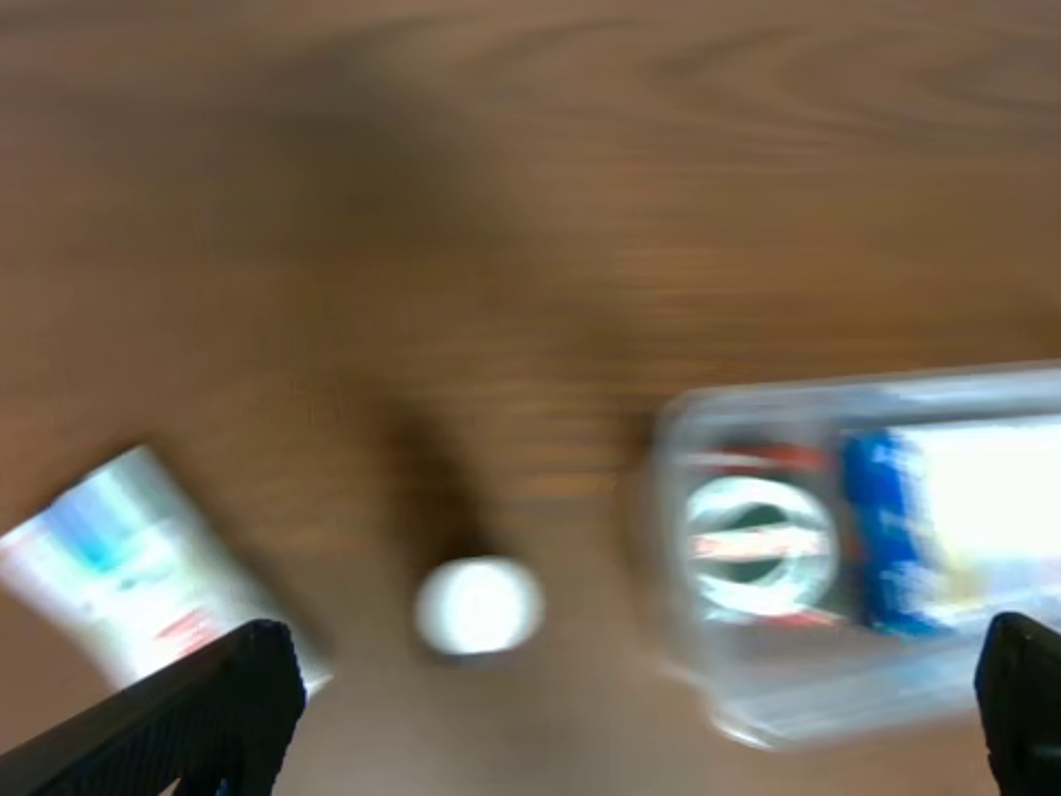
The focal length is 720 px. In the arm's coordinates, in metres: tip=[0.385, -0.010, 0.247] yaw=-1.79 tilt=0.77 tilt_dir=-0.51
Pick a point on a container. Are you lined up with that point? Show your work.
Container: at (810, 675)
Spot straight below the gripper: (494, 620)
Gap right in the picture ~ 0.177 m
Gap up in the picture ~ -0.029 m
Picture right, in the arm's axes = (cos(yaw), sin(yaw)) = (cos(-1.79), sin(-1.79)) = (-0.217, -0.976)
Picture up, in the arm's axes = (-sin(yaw), cos(yaw)) = (0.976, -0.217)
Move = gap right * picture right + gap up * picture up = 0.177 * (-0.217, -0.976) + (-0.029) * (0.976, -0.217) = (-0.067, -0.166) m
Target = tip + move = (0.385, -0.010) + (-0.067, -0.166) = (0.318, -0.176) m
Distance to move = sqrt((-0.067)**2 + (-0.166)**2) = 0.179 m
Lined up (within 0.02 m)? 0.179 >= 0.02, so no
